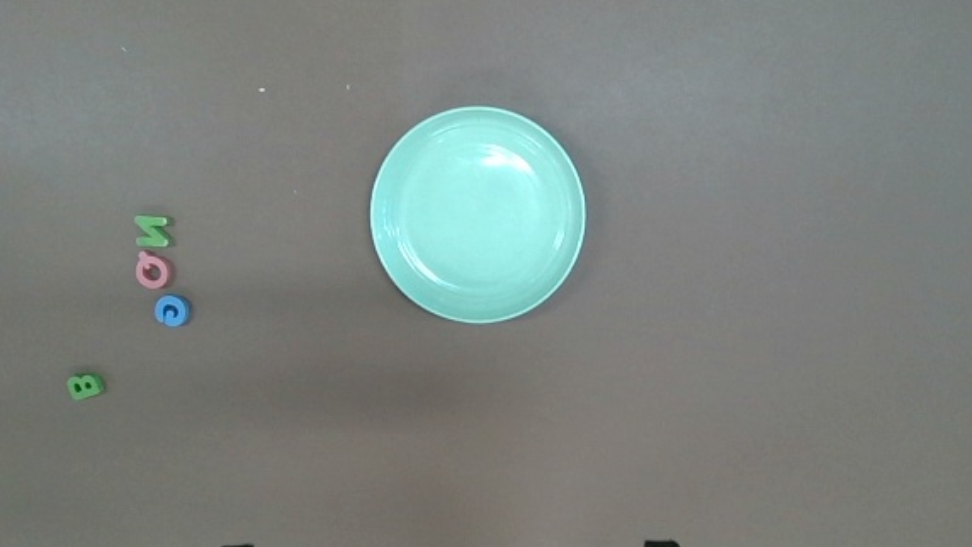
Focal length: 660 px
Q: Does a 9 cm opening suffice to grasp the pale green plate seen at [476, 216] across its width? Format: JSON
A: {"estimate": false}
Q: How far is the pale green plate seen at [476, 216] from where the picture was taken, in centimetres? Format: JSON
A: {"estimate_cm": 62.5}
